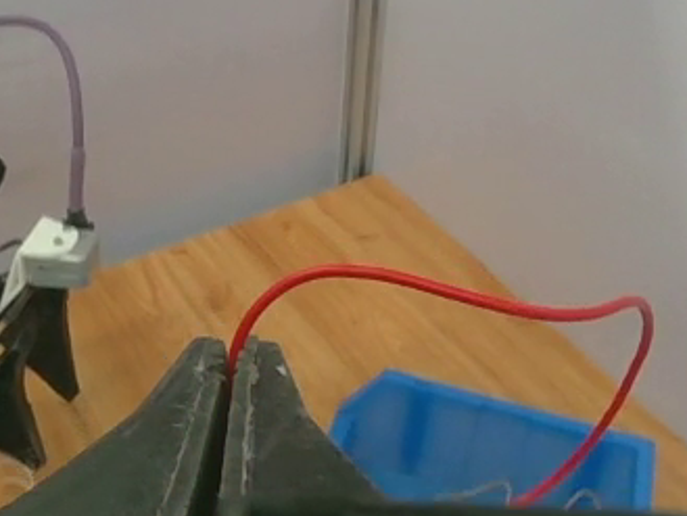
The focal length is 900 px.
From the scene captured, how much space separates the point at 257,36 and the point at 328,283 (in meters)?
0.27

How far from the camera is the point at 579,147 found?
2.666 feet

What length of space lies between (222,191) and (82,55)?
9.98 inches

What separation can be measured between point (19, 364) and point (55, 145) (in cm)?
35.4

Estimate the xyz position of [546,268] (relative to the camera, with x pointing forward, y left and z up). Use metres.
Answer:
(0.903, -0.196, -0.010)

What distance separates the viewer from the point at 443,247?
100.6cm

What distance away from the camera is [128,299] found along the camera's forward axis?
36.04 inches

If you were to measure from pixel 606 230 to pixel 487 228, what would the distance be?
0.17 m

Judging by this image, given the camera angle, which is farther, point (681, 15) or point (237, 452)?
point (681, 15)

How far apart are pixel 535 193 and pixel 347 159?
0.30 metres

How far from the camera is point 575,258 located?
2.834 feet

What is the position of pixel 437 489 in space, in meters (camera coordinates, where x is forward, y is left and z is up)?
(0.758, -0.076, -0.193)

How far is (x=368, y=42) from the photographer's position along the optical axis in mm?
1016

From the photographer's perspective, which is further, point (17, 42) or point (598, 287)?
point (598, 287)

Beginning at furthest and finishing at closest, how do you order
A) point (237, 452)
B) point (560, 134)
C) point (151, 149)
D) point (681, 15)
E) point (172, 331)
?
1. point (151, 149)
2. point (172, 331)
3. point (560, 134)
4. point (681, 15)
5. point (237, 452)

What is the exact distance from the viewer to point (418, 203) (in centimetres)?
106.1

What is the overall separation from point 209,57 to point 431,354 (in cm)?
37.9

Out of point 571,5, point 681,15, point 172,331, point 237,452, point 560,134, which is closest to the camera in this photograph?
point 237,452

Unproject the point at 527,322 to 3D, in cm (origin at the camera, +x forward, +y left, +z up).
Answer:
(92.4, -18.2, -6.5)

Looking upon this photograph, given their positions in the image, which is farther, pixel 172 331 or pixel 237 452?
pixel 172 331

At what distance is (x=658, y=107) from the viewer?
0.73 metres

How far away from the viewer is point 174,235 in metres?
1.03

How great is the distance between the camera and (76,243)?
0.59m
